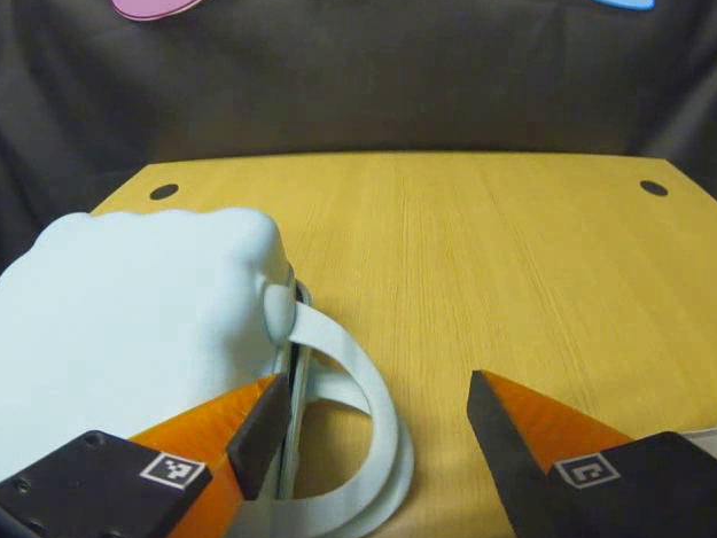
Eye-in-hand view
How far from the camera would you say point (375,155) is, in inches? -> Estimated at 23.4 inches.
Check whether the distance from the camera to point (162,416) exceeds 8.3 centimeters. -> yep
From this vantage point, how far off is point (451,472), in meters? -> Maybe 0.209 meters.
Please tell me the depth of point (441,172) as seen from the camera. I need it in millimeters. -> About 539 millimeters.
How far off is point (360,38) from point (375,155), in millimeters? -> About 228 millimeters, straight-line.
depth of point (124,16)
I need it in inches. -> Maybe 15.1 inches.
